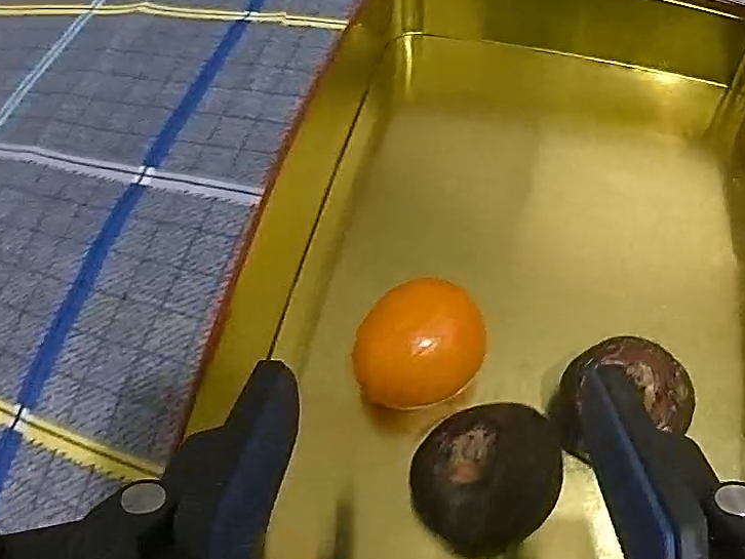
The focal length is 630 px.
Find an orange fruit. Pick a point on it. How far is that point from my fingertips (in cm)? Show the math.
Where the fingertips would meet: pixel (433, 372), depth ≈ 13.1 cm
Orange fruit: pixel (420, 342), depth ≈ 16.3 cm
Ahead = object depth − fingertip depth = 16.3 − 13.1 = 3.2 cm
Right of the fingertips ≈ -0.4 cm
Down from the fingertips ≈ 0.1 cm
Distance = √(ahead² + right² + down²) = √(3.2² + (-0.4)² + 0.1²) = 3.2 cm
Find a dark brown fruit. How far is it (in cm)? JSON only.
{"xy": [487, 472], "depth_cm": 14.6}
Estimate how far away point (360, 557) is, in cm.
15.5
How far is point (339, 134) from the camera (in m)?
0.226
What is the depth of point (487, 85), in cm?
27.0
